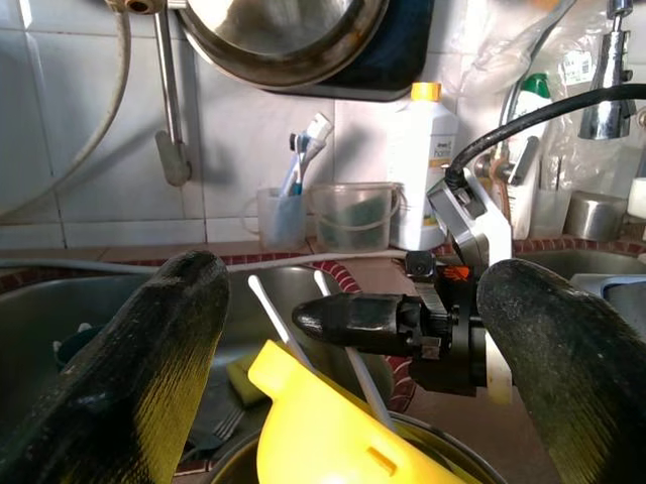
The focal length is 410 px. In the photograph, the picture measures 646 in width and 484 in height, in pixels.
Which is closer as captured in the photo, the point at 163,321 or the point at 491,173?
the point at 163,321

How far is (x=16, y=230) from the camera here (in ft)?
1.79

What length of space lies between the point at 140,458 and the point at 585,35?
70.4 cm

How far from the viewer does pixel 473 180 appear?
0.680ft

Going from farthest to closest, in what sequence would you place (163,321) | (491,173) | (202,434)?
(491,173) > (202,434) > (163,321)

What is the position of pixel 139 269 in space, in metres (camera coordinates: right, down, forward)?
(-0.234, 0.039, 0.507)

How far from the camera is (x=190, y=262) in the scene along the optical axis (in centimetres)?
9.0

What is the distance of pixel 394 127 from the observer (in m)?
0.58

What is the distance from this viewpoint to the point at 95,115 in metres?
0.53

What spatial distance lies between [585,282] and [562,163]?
0.53 meters

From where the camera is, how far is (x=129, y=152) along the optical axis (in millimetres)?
549

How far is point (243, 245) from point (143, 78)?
0.26 metres

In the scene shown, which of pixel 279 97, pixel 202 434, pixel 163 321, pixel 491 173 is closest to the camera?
pixel 163 321

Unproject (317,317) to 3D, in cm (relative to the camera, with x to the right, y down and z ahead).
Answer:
(-0.5, 4.3, 22.1)

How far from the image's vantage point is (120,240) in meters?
0.58

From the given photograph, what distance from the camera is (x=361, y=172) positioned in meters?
0.63

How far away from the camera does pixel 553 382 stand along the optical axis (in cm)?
7.3

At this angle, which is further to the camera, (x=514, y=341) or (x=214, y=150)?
(x=214, y=150)

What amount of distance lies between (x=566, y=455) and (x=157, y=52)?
23.19 inches

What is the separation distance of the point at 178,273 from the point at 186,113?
52.5cm

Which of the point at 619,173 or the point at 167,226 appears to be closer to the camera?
the point at 167,226

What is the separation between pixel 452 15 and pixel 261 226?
16.34 inches

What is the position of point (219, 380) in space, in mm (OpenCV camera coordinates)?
(-141, 189, 536)
